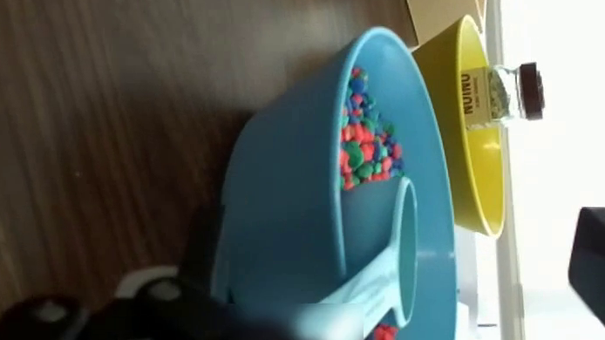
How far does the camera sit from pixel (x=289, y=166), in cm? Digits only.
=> 22.5
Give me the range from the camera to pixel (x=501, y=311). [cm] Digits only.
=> 106.8
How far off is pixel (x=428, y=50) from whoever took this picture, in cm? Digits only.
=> 46.8
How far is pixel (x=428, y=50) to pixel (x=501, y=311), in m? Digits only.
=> 0.718
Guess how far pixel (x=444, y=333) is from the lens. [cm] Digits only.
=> 32.3
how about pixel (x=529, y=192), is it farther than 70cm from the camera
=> Yes
